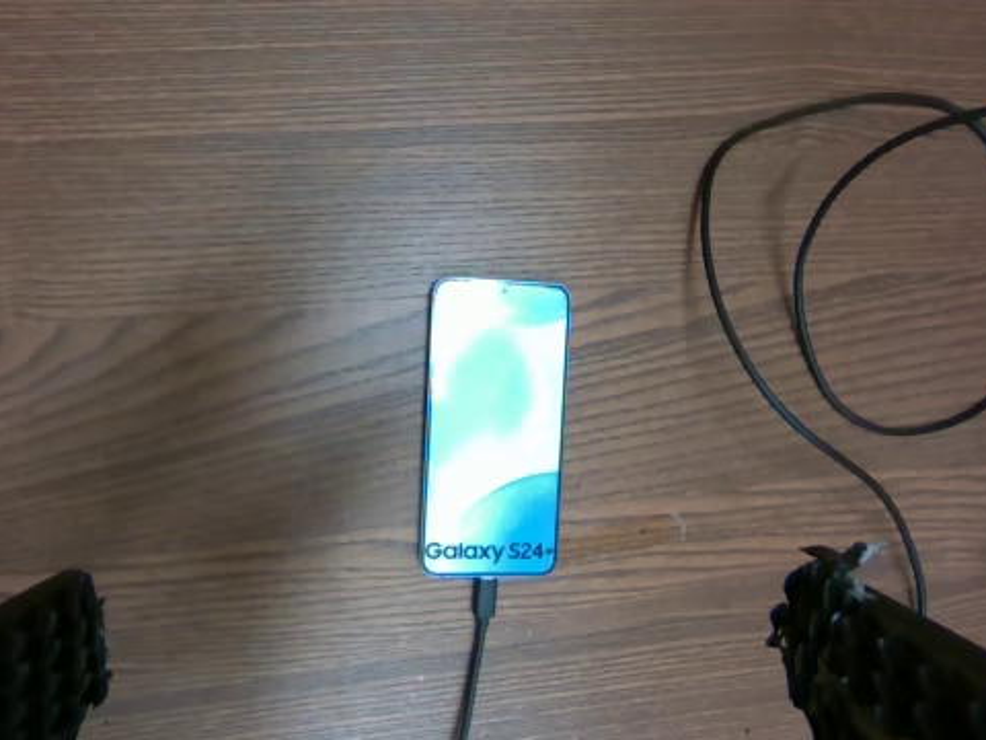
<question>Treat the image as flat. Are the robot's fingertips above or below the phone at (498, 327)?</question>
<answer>The robot's fingertips appear below the phone at (498, 327) in the image.</answer>
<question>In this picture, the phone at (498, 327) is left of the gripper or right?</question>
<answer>Going by the photo, right.</answer>
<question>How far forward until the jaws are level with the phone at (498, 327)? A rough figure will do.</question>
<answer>10 inches or so.</answer>
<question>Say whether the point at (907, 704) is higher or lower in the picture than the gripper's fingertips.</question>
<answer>The point at (907, 704) is lower in the picture.</answer>
